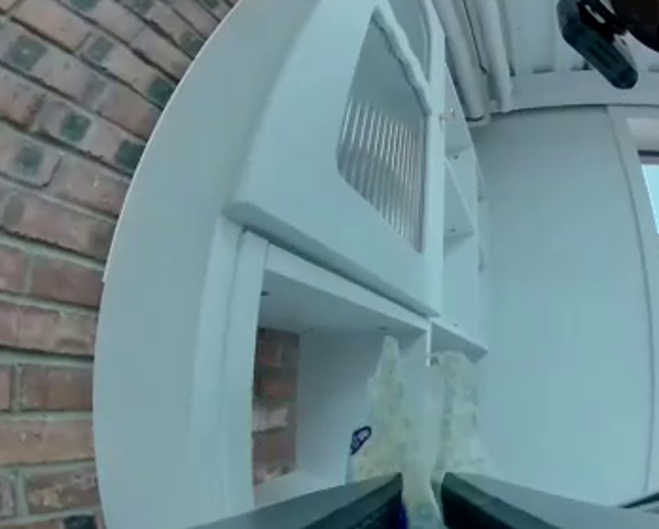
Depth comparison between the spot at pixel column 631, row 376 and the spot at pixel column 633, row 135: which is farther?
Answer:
Between the spot at pixel column 633, row 135 and the spot at pixel column 631, row 376, the one that lies farther from the camera is the spot at pixel column 633, row 135.
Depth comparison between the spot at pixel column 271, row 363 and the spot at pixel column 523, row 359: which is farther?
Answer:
Between the spot at pixel column 523, row 359 and the spot at pixel column 271, row 363, the one that lies farther from the camera is the spot at pixel column 523, row 359.
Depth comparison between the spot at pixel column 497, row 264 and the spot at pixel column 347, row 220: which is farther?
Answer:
Between the spot at pixel column 347, row 220 and the spot at pixel column 497, row 264, the one that lies farther from the camera is the spot at pixel column 497, row 264.
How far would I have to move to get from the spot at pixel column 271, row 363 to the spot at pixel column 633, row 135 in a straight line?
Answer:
The spot at pixel column 633, row 135 lies at a distance from the spot at pixel column 271, row 363 of about 226.7 centimeters.
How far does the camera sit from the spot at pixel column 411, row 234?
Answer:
As far as I can tell, the spot at pixel column 411, row 234 is 31.6 centimeters from the camera.
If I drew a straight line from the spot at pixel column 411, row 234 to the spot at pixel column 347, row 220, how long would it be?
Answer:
The spot at pixel column 411, row 234 and the spot at pixel column 347, row 220 sit about 13.3 centimeters from each other.
